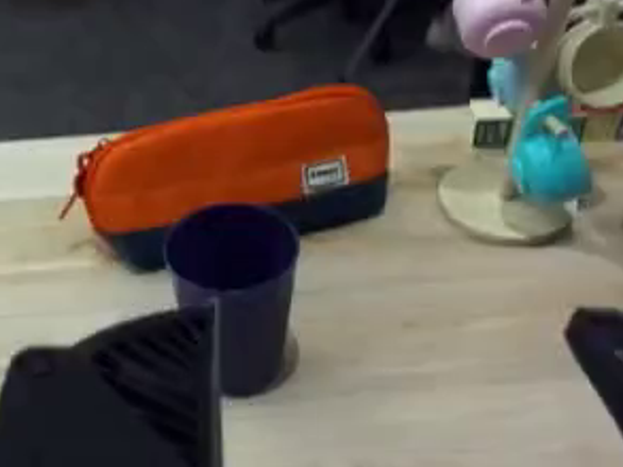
How far is the point at x=519, y=230 from me, looking through this camera?
a: 284 millimeters
b: 409 millimeters
c: 591 millimeters
c
How far is the point at x=162, y=293 from me, looking through this camera?
a: 991 millimeters
b: 304 millimeters
c: 548 millimeters
c
How far is the point at x=436, y=175 from me, looking through this camera?
a: 234 millimeters
b: 393 millimeters
c: 661 millimeters
c
How far is the point at x=615, y=293 from me, looking through this camera?
a: 1154 millimeters
b: 2395 millimeters
c: 268 millimeters
d: 556 millimeters
d
How far is the point at x=317, y=79 from me, looking through this camera?
a: 9597 millimeters
b: 2659 millimeters
c: 5052 millimeters
d: 1400 millimeters
b
How far is the point at x=120, y=111 from me, looking through this camera?
a: 2515 millimeters
b: 4353 millimeters
a
